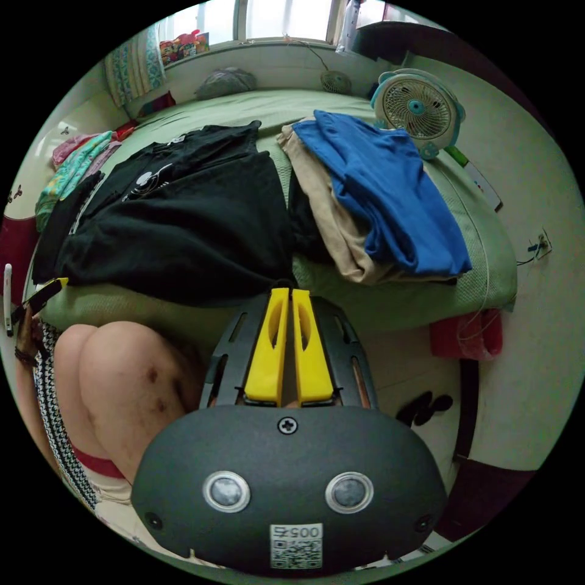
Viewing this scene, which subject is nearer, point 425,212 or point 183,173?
point 425,212

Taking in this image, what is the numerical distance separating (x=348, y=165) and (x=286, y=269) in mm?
132

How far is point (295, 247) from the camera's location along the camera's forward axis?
0.637 ft

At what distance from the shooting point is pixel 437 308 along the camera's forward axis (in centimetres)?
23.4

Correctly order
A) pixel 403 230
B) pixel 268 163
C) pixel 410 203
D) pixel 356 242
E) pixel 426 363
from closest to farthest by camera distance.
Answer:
pixel 403 230
pixel 356 242
pixel 410 203
pixel 268 163
pixel 426 363

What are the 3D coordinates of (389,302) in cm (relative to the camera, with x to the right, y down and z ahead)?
(13.5, 0.9, 21.7)

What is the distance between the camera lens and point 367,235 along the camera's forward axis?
0.437ft

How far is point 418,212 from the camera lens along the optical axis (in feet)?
0.607

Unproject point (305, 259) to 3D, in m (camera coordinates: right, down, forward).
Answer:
(0.014, -0.043, 0.196)

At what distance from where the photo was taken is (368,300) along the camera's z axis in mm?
210

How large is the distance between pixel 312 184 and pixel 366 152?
115 mm

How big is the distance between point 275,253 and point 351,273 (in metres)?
0.096

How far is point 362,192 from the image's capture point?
125 mm

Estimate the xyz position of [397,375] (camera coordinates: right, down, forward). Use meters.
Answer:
(0.470, 0.358, 0.637)

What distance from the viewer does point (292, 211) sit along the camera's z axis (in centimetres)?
20.2

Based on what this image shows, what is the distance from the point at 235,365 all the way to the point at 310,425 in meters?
0.040

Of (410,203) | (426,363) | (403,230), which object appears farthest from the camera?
(426,363)

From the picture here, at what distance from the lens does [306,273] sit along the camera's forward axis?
0.647 feet

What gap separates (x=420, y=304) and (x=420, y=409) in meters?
0.735

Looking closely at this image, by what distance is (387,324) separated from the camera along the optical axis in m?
0.235

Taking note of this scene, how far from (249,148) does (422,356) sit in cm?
100.0

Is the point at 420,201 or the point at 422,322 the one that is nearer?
the point at 420,201

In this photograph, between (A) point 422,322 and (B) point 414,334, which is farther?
(B) point 414,334
